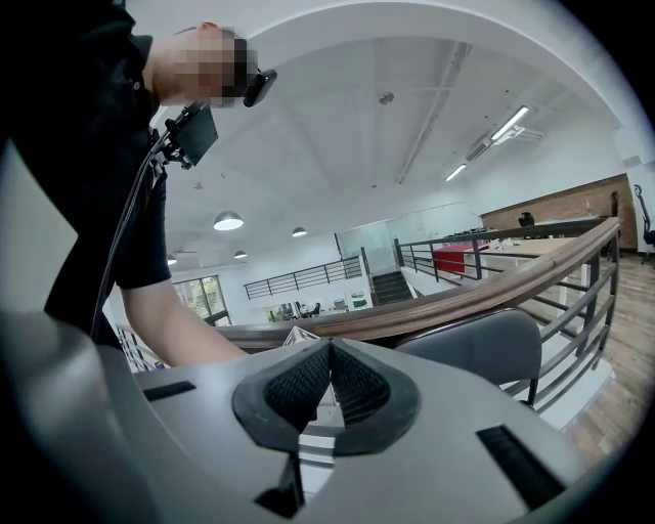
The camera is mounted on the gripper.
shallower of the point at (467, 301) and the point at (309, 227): point at (467, 301)
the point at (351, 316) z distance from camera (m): 0.31
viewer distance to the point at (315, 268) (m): 6.44
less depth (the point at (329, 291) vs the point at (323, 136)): point at (323, 136)
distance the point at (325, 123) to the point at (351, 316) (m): 3.23
